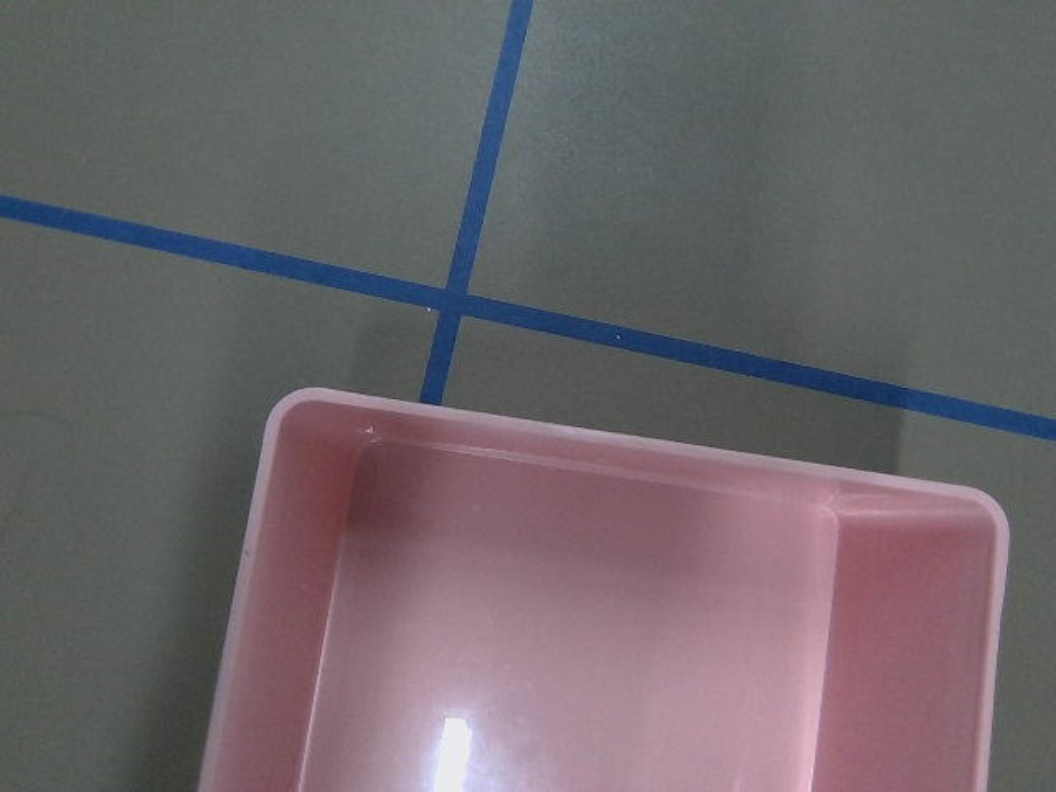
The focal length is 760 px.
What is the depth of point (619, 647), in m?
0.34
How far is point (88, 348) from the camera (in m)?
0.35
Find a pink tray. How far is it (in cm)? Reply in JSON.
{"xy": [489, 603], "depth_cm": 33.6}
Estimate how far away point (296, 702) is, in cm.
31.0
